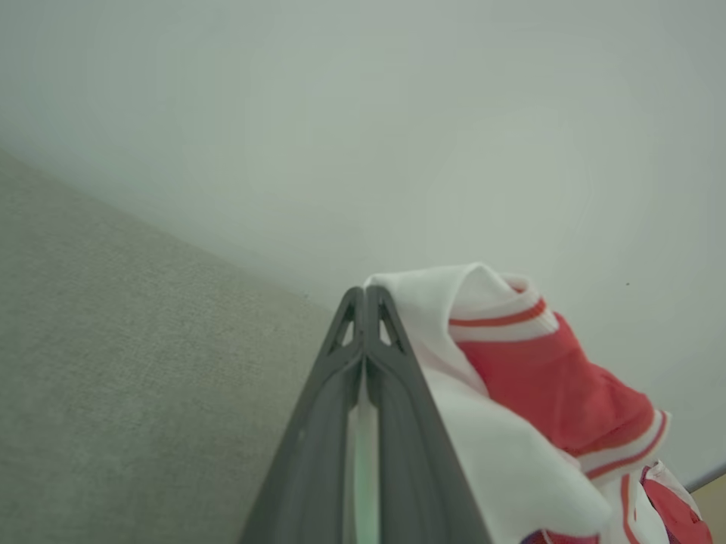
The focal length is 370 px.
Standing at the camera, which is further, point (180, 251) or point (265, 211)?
point (265, 211)

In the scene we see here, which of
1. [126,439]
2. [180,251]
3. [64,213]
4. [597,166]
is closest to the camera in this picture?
[126,439]

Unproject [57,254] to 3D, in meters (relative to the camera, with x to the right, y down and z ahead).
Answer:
(-0.168, -0.010, 0.196)

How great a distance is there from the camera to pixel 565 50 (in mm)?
365

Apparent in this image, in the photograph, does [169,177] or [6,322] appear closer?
[6,322]

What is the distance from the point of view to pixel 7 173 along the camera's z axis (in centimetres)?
21.8

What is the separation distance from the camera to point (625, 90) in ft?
1.289

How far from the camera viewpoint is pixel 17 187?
0.214 meters

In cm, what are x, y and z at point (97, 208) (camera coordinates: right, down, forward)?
(-18.8, -4.5, 25.4)

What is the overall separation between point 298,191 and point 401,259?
0.155m

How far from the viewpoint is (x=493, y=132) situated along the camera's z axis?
40.1 centimetres

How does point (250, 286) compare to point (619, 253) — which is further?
point (619, 253)

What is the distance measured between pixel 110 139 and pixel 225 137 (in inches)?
4.46

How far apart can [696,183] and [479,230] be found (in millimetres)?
293

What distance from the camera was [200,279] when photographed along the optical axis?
26.5cm

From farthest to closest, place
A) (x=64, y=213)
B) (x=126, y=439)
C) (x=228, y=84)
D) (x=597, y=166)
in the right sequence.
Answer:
(x=597, y=166)
(x=228, y=84)
(x=64, y=213)
(x=126, y=439)

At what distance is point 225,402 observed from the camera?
0.194m

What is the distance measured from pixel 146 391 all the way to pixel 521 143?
0.418 metres

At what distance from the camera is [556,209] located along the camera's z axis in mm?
462

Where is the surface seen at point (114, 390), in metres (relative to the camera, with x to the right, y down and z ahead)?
(-0.110, 0.053, 0.162)

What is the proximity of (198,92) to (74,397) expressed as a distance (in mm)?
302

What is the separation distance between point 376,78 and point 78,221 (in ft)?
0.928

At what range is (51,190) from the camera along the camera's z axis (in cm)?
23.4
